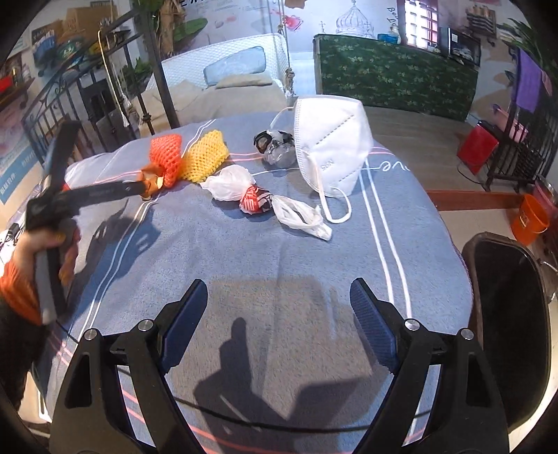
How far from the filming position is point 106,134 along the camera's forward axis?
2.312 feet

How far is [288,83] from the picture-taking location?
109.8cm

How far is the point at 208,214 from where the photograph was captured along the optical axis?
0.24 metres

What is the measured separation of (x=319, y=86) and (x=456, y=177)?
1524 millimetres

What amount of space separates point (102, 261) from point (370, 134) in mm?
370

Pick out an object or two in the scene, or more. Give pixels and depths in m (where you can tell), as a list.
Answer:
- bag (264, 199): 0.228 m
- red box (478, 147)
- black trash bin (513, 314)
- orange bucket (530, 218)
- peel (153, 180): 0.282 m

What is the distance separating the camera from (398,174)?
25.2cm

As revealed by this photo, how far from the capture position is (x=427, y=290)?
5.51 inches

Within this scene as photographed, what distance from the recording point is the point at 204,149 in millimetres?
306

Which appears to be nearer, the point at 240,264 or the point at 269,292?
the point at 269,292

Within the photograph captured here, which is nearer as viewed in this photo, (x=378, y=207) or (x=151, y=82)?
(x=378, y=207)

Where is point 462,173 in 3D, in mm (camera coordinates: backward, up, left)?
(-1008, 355, -1197)

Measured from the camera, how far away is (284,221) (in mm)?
210

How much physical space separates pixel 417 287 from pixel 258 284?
5.21 inches

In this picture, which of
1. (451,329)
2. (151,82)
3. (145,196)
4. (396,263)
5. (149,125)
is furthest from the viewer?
(151,82)

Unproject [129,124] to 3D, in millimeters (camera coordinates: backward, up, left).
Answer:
(-695, 454, 671)

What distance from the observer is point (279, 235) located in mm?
209

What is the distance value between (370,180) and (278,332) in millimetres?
208
